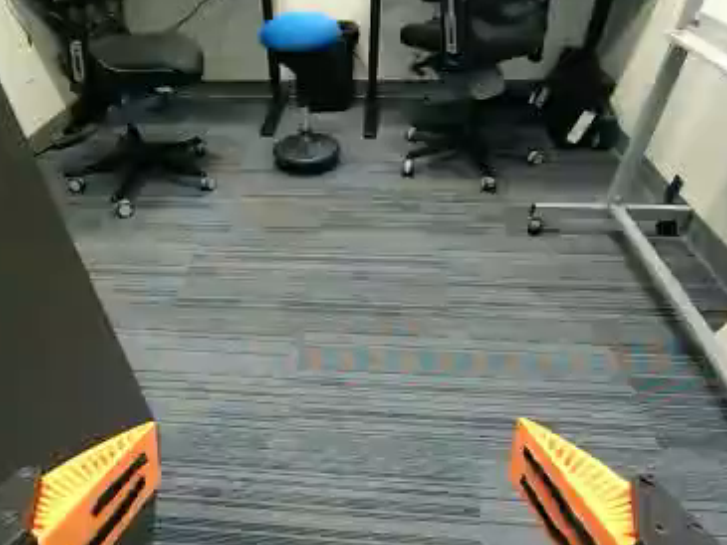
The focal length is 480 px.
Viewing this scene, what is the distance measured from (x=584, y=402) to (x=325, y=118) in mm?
2120

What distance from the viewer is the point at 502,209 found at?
2045mm

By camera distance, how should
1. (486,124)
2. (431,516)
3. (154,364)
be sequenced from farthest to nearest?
(486,124), (154,364), (431,516)

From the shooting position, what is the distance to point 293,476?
41.69 inches

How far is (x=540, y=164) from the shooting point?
238.8 cm

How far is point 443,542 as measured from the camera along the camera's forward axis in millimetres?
960

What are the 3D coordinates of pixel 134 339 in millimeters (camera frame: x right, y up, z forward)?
(-705, -202, 1384)

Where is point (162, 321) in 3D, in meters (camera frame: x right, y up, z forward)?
(-0.644, -0.154, 1.452)

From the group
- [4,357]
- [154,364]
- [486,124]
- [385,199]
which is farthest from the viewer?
[486,124]

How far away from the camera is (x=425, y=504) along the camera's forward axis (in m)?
1.02

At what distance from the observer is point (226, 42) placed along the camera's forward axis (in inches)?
113.57

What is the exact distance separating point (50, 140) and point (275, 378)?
213.3 centimetres

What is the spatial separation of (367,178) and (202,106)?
4.452 feet

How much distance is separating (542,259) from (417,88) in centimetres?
166.6

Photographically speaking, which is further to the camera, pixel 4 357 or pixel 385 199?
pixel 385 199

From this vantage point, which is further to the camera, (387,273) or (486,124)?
(486,124)

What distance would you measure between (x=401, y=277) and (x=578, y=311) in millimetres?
570

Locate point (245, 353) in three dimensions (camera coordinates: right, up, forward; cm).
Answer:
(-35.2, -23.9, 136.5)

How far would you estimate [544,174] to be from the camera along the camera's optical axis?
2306 mm

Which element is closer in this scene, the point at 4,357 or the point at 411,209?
the point at 4,357

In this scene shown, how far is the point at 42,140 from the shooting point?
247.2 cm

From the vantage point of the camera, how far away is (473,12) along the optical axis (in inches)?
74.30

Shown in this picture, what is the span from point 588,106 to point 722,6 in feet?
3.63
